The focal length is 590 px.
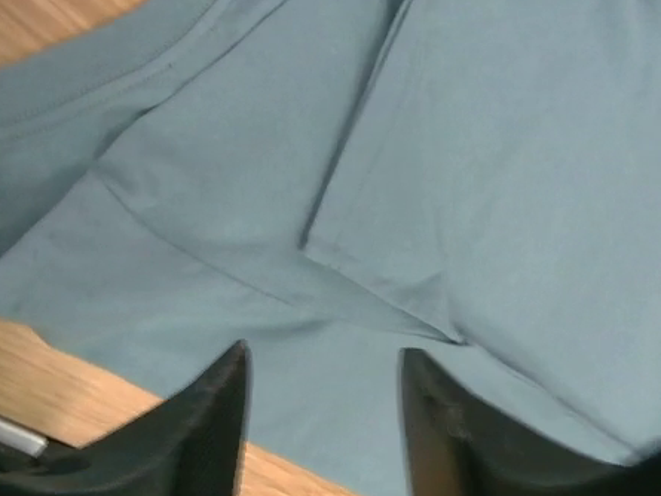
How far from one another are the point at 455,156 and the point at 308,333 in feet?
0.430

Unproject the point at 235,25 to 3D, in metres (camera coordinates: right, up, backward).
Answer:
(-0.044, 0.102, -0.275)

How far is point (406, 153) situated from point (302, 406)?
155 millimetres

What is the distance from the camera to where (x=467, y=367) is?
377 millimetres

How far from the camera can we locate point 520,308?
38.4cm

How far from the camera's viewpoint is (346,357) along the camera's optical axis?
339 mm

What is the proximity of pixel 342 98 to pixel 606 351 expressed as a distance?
0.282m

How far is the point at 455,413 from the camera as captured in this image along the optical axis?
0.312 feet

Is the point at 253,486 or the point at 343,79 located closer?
the point at 343,79

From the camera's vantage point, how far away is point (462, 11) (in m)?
0.318

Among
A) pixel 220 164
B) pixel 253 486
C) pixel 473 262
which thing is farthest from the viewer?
pixel 473 262

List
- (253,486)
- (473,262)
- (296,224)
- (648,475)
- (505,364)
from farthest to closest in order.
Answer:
(505,364), (473,262), (253,486), (296,224), (648,475)

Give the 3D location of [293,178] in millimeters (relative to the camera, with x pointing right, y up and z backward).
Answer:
(-19, 35, -302)

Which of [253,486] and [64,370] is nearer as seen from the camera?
[64,370]

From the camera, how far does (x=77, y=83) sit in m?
0.255

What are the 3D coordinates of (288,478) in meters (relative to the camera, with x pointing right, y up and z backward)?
(-0.025, -0.139, -0.343)

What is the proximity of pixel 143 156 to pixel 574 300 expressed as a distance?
29.8cm

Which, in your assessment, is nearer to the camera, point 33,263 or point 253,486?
point 33,263

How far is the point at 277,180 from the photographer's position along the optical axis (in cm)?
29.9

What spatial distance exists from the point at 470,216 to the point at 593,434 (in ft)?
0.746

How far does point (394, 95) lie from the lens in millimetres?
313

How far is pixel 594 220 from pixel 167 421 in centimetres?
36.6

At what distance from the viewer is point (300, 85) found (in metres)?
0.293
